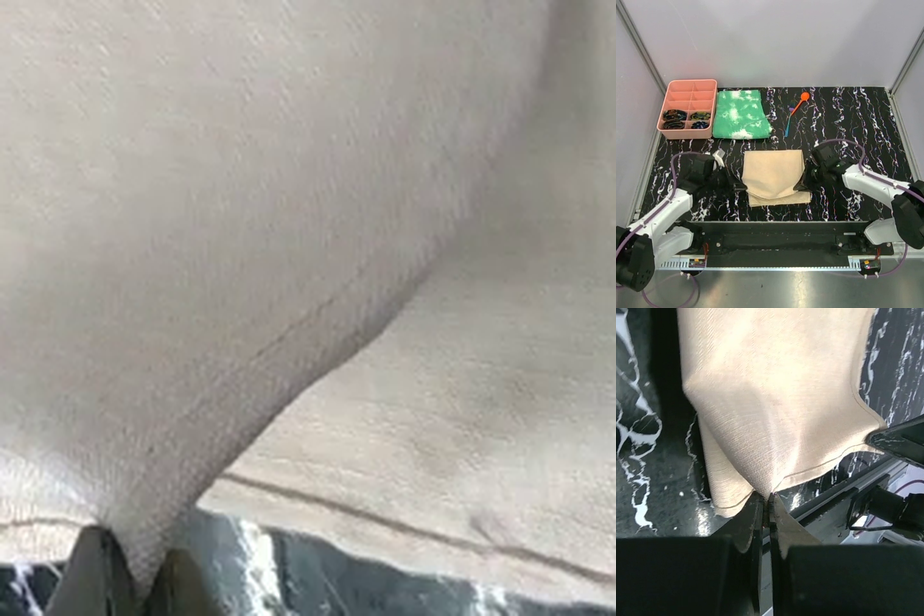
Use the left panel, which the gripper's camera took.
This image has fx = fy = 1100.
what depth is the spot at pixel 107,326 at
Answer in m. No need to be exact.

0.21m or so.

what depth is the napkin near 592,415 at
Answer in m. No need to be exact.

0.17m or so.

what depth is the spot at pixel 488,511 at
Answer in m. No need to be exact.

0.18m or so.

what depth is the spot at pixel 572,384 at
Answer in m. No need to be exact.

0.17m or so.

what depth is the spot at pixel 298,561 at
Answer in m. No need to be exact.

0.22m or so.

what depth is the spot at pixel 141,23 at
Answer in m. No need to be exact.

0.17m or so.

